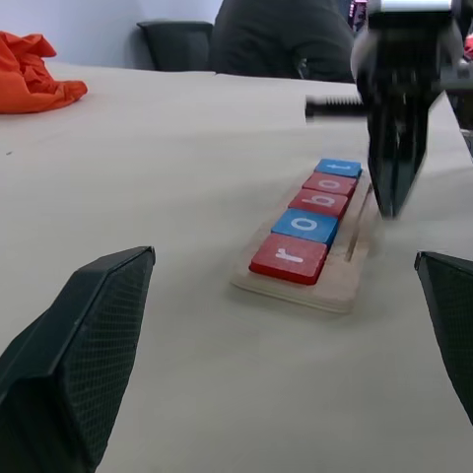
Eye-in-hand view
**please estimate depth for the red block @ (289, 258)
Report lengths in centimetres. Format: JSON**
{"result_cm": 18.7}

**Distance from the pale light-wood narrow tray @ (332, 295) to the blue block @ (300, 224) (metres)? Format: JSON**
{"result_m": 0.052}

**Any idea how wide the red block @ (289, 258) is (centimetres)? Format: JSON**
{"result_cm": 3.2}

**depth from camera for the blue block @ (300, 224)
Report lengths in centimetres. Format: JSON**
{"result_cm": 21.3}

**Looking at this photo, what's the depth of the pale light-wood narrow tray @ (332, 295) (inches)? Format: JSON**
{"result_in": 6.9}

